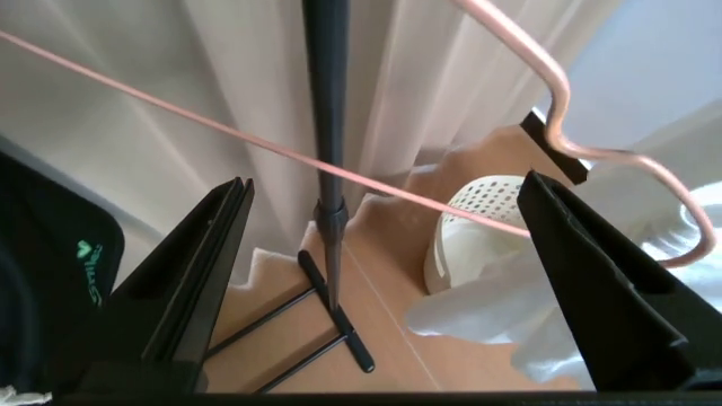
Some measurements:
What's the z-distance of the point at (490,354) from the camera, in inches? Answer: 43.0
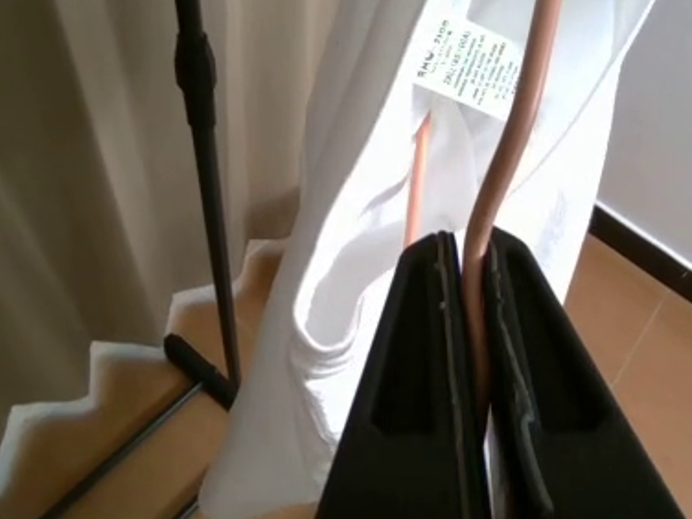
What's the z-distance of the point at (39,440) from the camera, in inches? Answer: 45.2
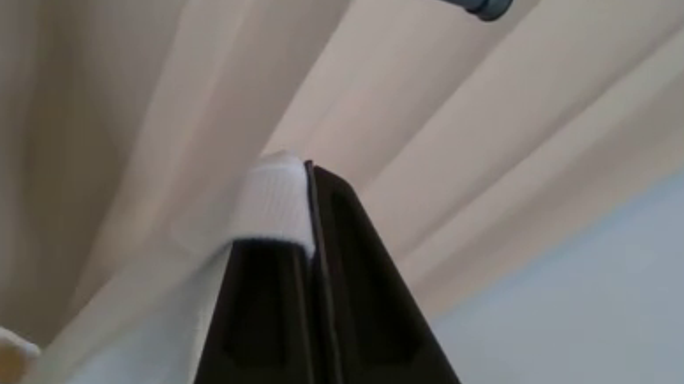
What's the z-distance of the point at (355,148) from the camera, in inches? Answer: 29.5
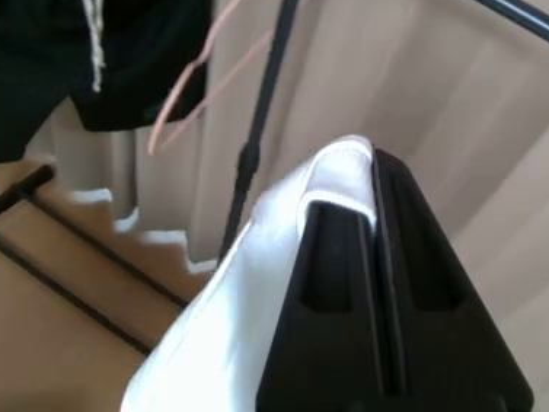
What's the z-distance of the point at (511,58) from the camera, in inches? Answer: 23.5
